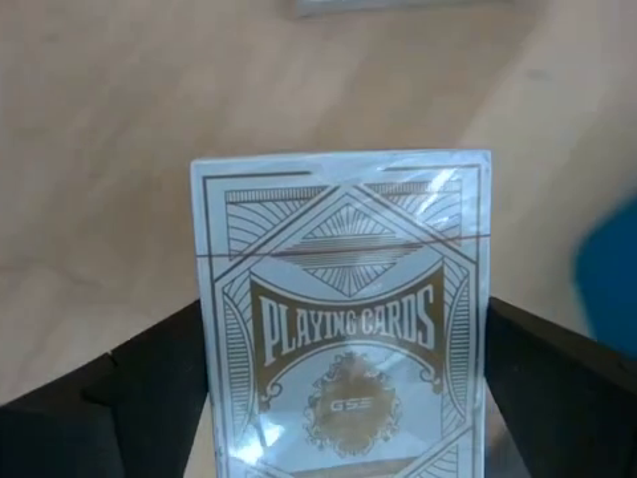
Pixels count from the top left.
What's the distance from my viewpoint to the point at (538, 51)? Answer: The distance from the camera to the point at (538, 51) is 164 mm.
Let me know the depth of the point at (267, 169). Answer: The z-distance from the camera to the point at (267, 169) is 89 mm.
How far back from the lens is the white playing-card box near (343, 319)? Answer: The depth at the white playing-card box near (343, 319) is 94 mm.
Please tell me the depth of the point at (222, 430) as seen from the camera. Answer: The point at (222, 430) sits 94 mm from the camera.
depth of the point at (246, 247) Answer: Relative to the camera, the point at (246, 247) sits at a depth of 90 mm.
